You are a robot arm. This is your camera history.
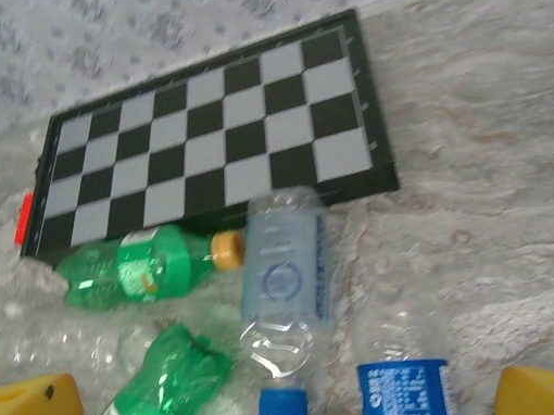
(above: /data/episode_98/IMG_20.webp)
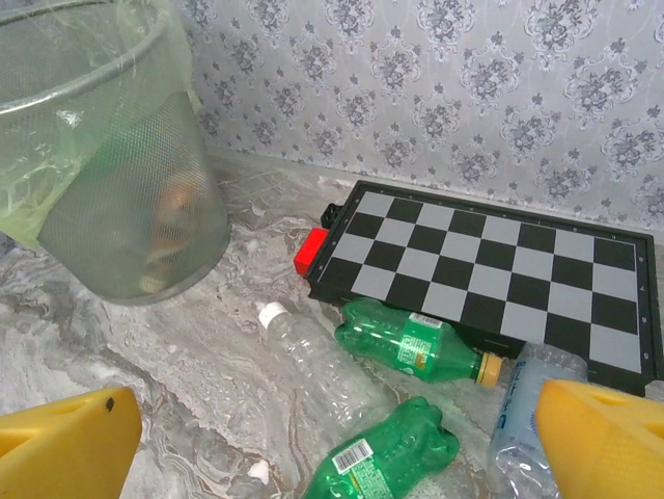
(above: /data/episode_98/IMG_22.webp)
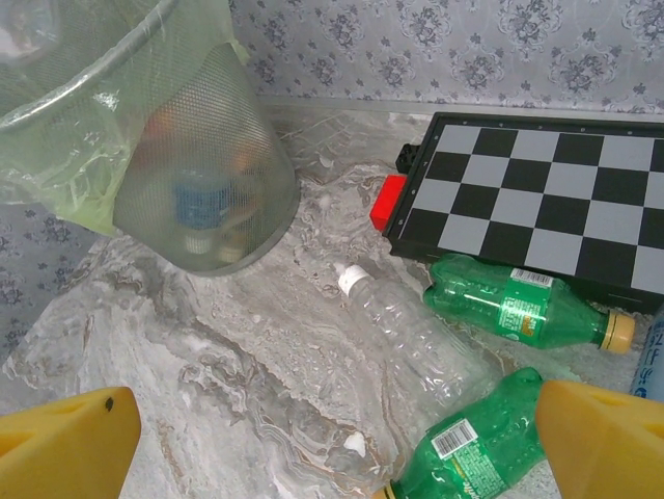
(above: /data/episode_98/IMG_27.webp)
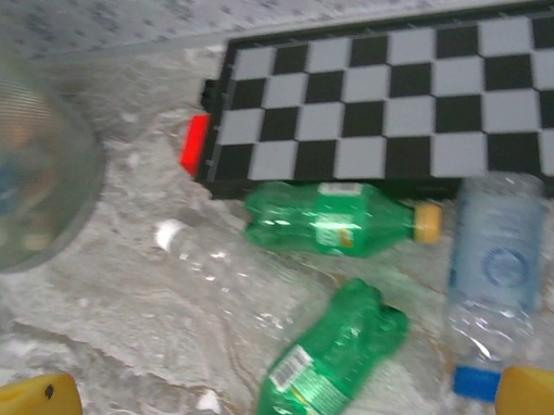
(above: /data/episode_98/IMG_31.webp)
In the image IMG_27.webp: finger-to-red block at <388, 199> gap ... 37.9cm
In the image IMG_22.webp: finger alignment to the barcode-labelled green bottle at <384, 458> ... 4.0cm right, 21.3cm down
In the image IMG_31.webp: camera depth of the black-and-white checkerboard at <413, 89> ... 37.6cm
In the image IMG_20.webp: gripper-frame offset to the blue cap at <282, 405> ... 0.1cm left, 14.4cm down, 12.7cm forward
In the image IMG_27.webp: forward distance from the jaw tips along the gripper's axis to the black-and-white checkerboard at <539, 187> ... 30.9cm
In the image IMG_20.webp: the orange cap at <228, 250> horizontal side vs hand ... left
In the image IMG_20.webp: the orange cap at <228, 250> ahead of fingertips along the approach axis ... 22.0cm
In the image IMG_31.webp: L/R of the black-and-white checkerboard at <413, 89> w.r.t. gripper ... right
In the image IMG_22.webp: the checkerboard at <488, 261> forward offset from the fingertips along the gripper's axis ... 33.6cm
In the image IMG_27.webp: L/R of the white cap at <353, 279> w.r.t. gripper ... right
